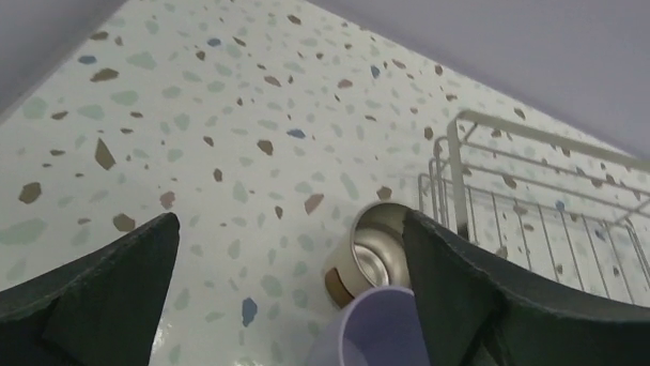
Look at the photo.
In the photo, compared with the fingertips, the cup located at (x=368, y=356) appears lower.
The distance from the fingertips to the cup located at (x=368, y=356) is 0.236 meters.
